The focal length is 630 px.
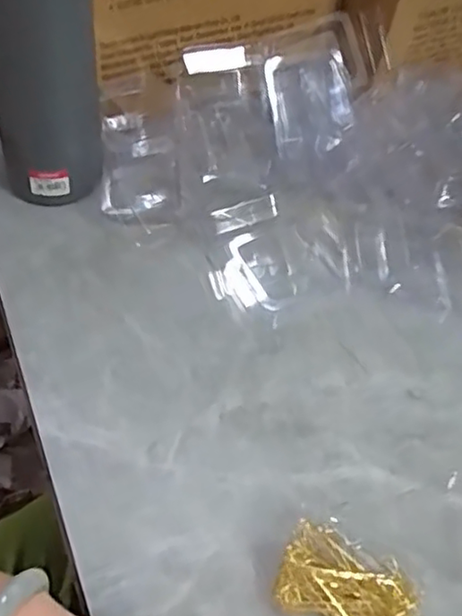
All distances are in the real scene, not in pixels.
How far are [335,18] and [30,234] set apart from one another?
366 mm

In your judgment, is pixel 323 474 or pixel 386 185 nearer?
pixel 323 474

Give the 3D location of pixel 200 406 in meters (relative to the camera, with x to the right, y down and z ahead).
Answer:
(-0.022, 0.065, 0.425)

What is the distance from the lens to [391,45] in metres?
0.616

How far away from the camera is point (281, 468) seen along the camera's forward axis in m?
0.407

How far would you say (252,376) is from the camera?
445mm

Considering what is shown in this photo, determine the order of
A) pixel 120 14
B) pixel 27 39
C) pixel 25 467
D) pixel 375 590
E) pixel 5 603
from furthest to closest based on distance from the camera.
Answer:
pixel 25 467
pixel 120 14
pixel 27 39
pixel 375 590
pixel 5 603

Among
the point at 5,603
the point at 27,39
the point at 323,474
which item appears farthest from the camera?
the point at 27,39

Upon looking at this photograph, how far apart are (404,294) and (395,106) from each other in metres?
0.198

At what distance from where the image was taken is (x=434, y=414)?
44.2cm

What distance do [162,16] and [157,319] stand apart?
277 mm

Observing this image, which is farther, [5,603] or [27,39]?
[27,39]

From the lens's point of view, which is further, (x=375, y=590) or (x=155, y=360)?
(x=155, y=360)

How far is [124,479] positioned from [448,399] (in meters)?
0.225

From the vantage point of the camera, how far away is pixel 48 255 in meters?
0.491

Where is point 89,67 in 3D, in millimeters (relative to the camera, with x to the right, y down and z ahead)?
(-119, -202, 502)

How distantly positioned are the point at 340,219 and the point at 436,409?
0.183 metres

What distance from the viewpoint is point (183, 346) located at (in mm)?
453

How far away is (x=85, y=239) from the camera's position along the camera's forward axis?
50.3cm

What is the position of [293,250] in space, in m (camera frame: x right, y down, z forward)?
(0.048, -0.048, 0.513)

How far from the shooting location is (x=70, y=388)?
42.3 cm

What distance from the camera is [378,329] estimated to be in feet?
1.571

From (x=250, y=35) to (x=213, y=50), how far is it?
1.96 inches
